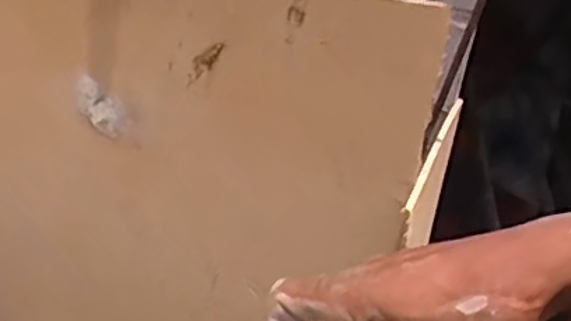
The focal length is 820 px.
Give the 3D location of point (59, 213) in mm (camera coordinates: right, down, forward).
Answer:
(-194, 46, 727)

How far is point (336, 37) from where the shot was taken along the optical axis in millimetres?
543

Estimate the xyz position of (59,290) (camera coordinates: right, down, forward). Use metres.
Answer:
(-0.208, 0.121, 0.775)

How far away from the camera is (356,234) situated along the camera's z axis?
62.7cm

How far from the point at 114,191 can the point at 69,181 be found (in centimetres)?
4.4

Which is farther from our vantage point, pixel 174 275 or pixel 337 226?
pixel 174 275

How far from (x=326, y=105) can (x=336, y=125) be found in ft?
0.05

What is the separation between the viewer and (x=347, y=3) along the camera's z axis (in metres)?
0.53

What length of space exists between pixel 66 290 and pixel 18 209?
3.46 inches

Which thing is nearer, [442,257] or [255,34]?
[442,257]

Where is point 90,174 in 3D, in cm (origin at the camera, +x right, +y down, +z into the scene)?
(-15.9, 1.2, 68.7)

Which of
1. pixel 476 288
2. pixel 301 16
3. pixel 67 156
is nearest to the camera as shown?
pixel 476 288

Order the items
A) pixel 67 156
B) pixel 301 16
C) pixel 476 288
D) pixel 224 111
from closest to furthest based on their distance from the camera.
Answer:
pixel 476 288 → pixel 301 16 → pixel 224 111 → pixel 67 156

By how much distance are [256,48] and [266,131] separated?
0.217 ft

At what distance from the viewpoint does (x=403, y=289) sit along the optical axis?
36.7 cm

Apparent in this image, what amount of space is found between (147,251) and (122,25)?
0.678ft

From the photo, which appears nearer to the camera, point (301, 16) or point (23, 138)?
point (301, 16)

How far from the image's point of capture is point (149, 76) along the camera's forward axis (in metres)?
0.61

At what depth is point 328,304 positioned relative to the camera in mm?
383

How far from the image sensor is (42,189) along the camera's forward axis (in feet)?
2.37

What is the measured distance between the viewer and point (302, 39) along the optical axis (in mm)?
553

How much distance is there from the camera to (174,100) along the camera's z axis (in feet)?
2.01

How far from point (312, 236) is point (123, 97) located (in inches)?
6.99
